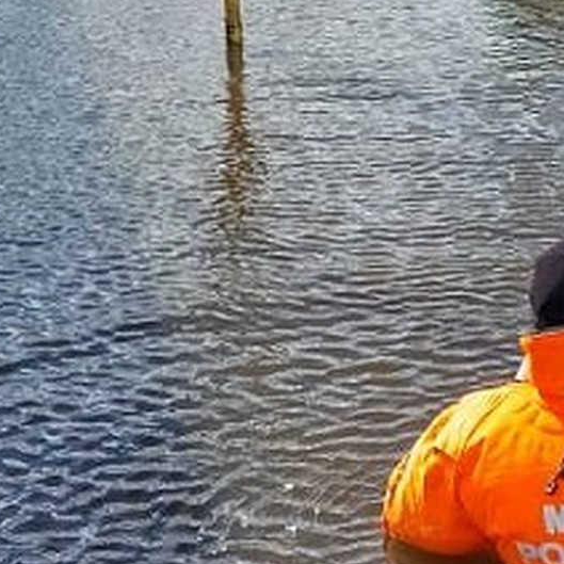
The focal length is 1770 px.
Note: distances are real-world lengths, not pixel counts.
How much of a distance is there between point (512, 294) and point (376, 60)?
364 centimetres

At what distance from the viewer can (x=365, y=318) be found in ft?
20.4

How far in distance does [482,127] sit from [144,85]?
6.51 ft

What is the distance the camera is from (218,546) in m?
4.73

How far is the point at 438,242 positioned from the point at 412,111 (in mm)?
1935

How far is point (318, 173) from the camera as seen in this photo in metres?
7.82

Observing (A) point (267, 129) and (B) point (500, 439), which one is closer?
(B) point (500, 439)

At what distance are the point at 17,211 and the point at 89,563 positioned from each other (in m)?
3.04

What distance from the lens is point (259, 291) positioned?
6.52 metres

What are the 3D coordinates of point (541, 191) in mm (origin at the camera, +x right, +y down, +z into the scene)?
(1093, -381, 7444)

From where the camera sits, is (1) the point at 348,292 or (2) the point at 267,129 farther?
(2) the point at 267,129

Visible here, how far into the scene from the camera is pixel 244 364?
5897mm

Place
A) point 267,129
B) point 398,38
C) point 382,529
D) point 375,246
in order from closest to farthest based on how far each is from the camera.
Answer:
1. point 382,529
2. point 375,246
3. point 267,129
4. point 398,38

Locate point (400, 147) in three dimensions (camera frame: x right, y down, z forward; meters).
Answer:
(0.54, -0.62, 8.11)

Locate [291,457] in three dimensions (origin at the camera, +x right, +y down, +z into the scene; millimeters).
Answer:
(29, 511, 5217)

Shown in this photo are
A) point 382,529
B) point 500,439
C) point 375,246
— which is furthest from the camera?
point 375,246

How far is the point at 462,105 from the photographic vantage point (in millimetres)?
8777

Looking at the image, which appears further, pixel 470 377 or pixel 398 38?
pixel 398 38

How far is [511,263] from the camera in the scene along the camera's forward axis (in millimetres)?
6645

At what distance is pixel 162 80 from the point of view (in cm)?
947

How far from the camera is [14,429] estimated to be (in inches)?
215

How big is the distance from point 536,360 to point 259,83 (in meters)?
5.90

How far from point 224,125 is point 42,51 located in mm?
2027
